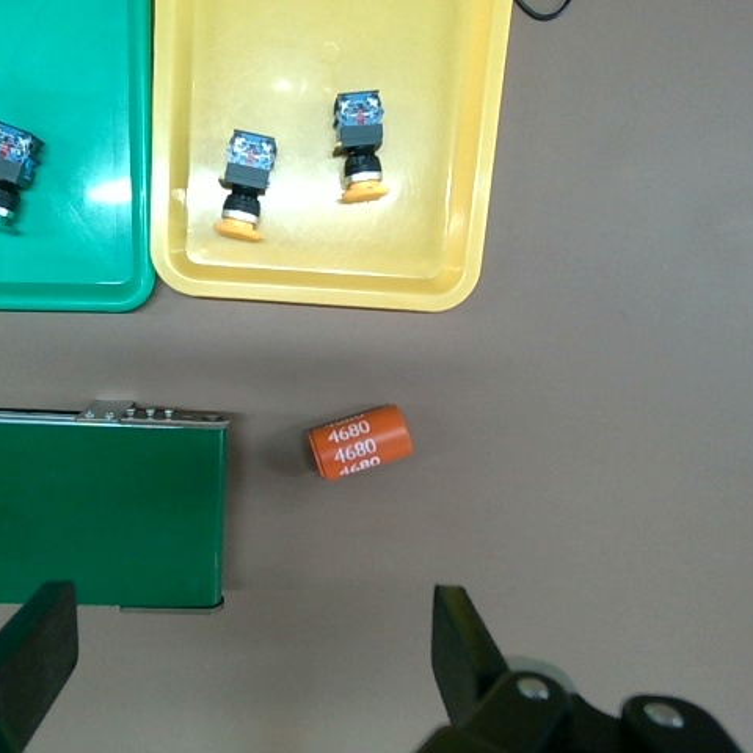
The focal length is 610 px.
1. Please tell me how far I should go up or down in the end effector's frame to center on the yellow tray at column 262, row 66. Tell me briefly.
Around 0.269m up, I think.
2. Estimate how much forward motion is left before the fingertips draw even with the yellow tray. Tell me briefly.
About 0.347m.
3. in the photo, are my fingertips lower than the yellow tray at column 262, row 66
Yes.
